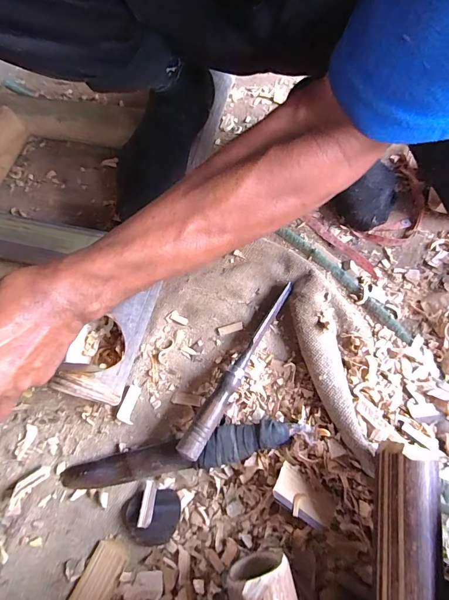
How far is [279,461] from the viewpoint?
1.202 feet

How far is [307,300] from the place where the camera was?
0.426m

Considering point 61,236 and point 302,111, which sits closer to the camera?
point 302,111

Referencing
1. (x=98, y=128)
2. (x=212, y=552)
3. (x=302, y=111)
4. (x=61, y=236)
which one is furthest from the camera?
(x=98, y=128)

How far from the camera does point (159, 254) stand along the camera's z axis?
0.255 meters

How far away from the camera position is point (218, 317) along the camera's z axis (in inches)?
17.54

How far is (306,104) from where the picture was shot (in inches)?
9.49

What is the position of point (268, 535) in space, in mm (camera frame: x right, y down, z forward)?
(44, 234, 338)

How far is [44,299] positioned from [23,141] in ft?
1.452

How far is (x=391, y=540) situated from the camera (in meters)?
0.273

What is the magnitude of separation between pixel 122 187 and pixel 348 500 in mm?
435

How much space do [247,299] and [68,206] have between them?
1.042 ft

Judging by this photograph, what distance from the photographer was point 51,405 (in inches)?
16.40

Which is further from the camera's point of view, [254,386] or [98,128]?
[98,128]

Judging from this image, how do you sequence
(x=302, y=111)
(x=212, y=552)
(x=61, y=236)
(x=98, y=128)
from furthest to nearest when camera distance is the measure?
(x=98, y=128) → (x=61, y=236) → (x=212, y=552) → (x=302, y=111)

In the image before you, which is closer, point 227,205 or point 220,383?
point 227,205

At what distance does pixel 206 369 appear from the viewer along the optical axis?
425 mm

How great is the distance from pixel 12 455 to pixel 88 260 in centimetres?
29.0

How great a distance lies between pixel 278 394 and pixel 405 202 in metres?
0.341

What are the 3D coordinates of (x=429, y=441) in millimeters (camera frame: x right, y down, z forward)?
(219, 152, 363)

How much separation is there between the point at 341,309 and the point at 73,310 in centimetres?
31.5

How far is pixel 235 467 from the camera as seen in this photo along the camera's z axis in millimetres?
375

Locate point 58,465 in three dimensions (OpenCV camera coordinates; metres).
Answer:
(-0.191, 0.190, 0.389)
